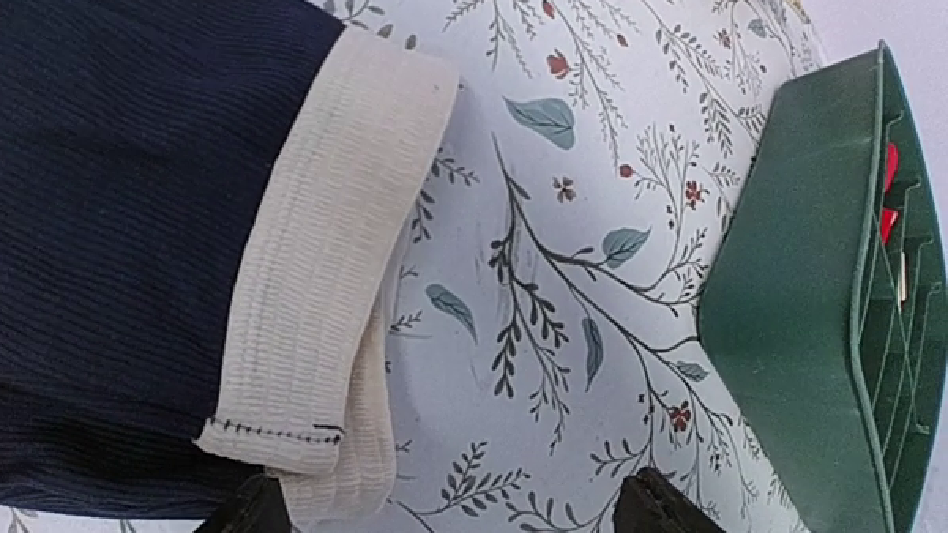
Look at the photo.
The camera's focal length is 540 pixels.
Input: To move the dark green compartment tray located at (x=830, y=368) toward the frame edge it is already nearest, should the wrist yaw right or left?
Output: Left.
Input: Is the dark green compartment tray located at (x=830, y=368) closer to the image's right edge than to its left edge?
Output: Yes.
